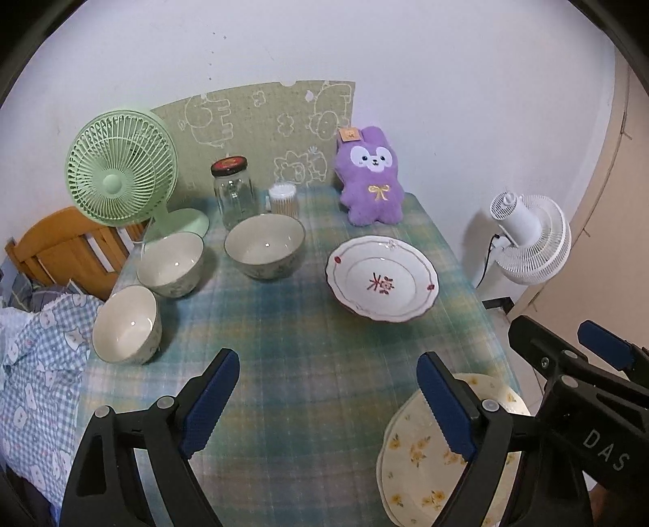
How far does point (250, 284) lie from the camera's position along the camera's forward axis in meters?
0.39

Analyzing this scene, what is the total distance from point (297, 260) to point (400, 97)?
42.9 cm

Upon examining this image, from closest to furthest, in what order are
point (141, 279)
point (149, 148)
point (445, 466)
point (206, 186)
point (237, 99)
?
point (445, 466) < point (149, 148) < point (141, 279) < point (237, 99) < point (206, 186)

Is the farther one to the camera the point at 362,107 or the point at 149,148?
the point at 362,107

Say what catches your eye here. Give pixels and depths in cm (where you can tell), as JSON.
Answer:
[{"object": "glass jar", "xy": [235, 190]}, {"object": "purple plush", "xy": [371, 178], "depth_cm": 45.3}, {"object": "green desk fan", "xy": [121, 170]}, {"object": "red flower", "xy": [377, 281], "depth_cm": 39.5}, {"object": "yellow plate", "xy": [417, 458], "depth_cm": 20.7}, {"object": "plaid table", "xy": [308, 365], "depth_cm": 30.7}]

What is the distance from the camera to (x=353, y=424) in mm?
257

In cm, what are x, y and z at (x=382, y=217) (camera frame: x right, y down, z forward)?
(11.4, -13.4, 49.3)

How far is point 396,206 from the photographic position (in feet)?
1.59

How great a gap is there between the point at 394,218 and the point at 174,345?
46.7 cm

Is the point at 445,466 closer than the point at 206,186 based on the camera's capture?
Yes

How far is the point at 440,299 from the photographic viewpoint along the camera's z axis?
380 mm

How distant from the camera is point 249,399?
273 mm

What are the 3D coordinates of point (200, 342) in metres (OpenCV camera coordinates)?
(-0.182, 0.086, 0.320)

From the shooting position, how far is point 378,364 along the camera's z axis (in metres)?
0.31

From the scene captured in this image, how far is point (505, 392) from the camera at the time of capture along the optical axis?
228 mm

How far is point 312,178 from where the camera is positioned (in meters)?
0.57

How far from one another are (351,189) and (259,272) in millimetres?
256

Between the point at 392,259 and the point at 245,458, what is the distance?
37.6 centimetres
